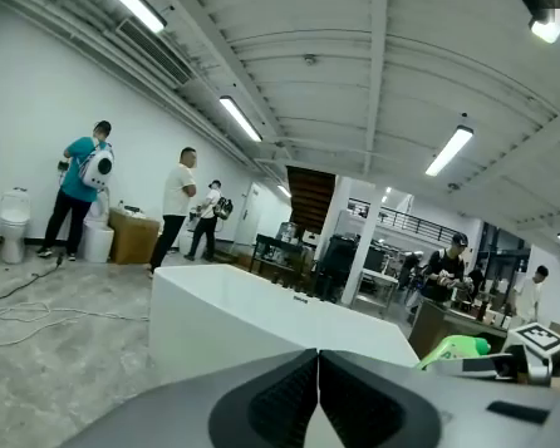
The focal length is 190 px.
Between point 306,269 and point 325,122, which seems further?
point 306,269

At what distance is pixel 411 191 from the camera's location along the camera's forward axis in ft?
11.22

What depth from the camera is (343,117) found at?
2.67 metres

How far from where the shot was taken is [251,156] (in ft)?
16.63

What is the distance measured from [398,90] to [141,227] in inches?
144.32

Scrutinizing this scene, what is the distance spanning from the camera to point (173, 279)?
97.9 centimetres

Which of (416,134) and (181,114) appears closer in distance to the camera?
(416,134)

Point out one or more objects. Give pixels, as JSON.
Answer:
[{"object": "bottle", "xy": [455, 348]}]

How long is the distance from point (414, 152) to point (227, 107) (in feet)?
9.90

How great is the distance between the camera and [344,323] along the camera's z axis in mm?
1124

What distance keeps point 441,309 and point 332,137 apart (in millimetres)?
3245

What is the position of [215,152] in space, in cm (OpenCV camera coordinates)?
(-154.9, -171.1, 450.5)

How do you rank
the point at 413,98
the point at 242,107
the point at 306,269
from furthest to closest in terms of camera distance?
the point at 306,269 > the point at 242,107 > the point at 413,98

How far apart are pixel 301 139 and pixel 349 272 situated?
8.888 feet

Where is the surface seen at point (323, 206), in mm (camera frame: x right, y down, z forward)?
(1211, -519, 5319)

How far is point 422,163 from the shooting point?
2.79m

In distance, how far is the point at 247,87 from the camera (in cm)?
250.0

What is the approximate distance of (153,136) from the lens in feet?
10.16
